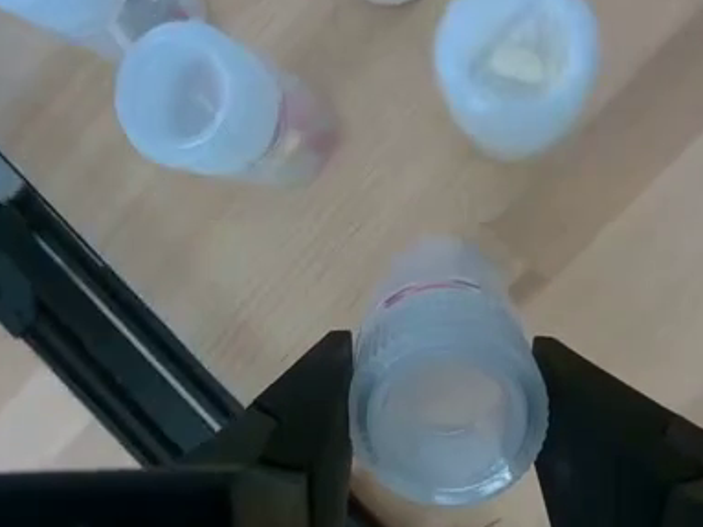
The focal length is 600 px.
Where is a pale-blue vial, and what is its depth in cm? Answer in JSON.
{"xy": [445, 395], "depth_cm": 8.9}
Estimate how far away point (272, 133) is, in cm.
13.6
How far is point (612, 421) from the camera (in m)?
0.072
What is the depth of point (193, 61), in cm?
12.7
